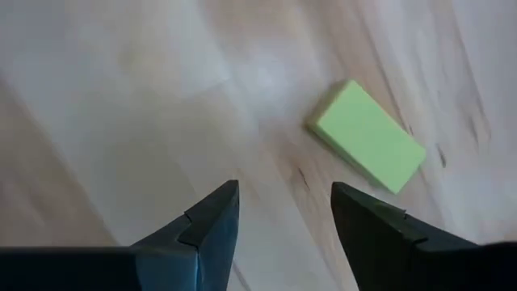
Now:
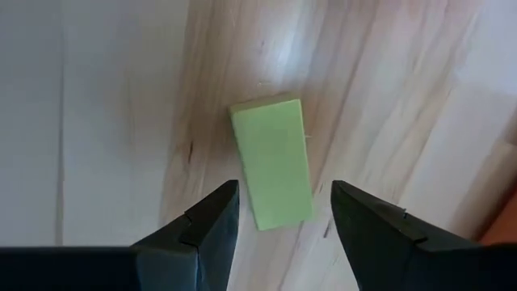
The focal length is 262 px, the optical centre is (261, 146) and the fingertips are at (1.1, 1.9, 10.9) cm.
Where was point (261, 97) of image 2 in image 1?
[321, 99]
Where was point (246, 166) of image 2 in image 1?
[352, 153]
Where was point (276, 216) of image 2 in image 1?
[397, 175]
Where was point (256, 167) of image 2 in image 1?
[360, 149]
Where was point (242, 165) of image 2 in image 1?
[347, 158]
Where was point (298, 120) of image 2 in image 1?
[363, 93]
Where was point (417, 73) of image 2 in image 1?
out of view
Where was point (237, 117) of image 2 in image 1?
[322, 123]
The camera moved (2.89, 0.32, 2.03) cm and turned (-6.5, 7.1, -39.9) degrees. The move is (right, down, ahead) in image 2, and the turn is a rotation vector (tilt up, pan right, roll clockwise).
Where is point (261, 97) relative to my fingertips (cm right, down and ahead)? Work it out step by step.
Same point in image 1: (321, 99)
Lens distortion: small
With the camera's turn undone = (321, 99) rotated by (6.5, -7.1, 39.9) degrees = (317, 110)
Disparity in x = 317 − 261 = 56 px
Pixels from centre = 317 − 261 = 56 px
Depth = (focal length × move right − pixels from centre × move ahead) ÷ disparity = (262 × 2.89 − 56 × 2.03) ÷ 56 = (757.18 − 113.68) ÷ 56 = 643.5 ÷ 56 = 11.5 cm
Right of the camera = (x − centre x) × depth ÷ focal length = (261 − 261) × 11.5 ÷ 262 = 0.0 cm
Down from the camera = (y − centre y) × depth ÷ focal length = (97 − 146) × 11.5 ÷ 262 = -2.2 cm
From the fingertips = (right, down, depth) − fingertips = (0.0, -2.2, 11.5) − (1.1, 1.9, 10.9) = (-1.1, -4.1, 0.6) cm
Would closing now pinch that exact spot? no
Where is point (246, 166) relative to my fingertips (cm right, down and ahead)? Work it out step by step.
Same point in image 1: (352, 153)
Lens distortion: small
With the camera's turn undone = (352, 153) rotated by (6.5, -7.1, 39.9) degrees = (304, 170)
Disparity in x = 304 − 246 = 58 px
Pixels from centre = 304 − 261 = 43 px
Depth = (focal length × move right − pixels from centre × move ahead) ÷ disparity = (262 × 2.89 − 43 × 2.03) ÷ 58 = (757.18 − 87.29) ÷ 58 = 669.89 ÷ 58 = 11.5 cm
Right of the camera = (x − centre x) × depth ÷ focal length = (246 − 261) × 11.5 ÷ 262 = -0.7 cm
Down from the camera = (y − centre y) × depth ÷ focal length = (166 − 146) × 11.5 ÷ 262 = 0.9 cm
From the fingertips = (right, down, depth) − fingertips = (-0.7, 0.9, 11.5) − (1.1, 1.9, 10.9) = (-1.8, -1.0, 0.6) cm
Would closing now pinch that exact spot? maybe
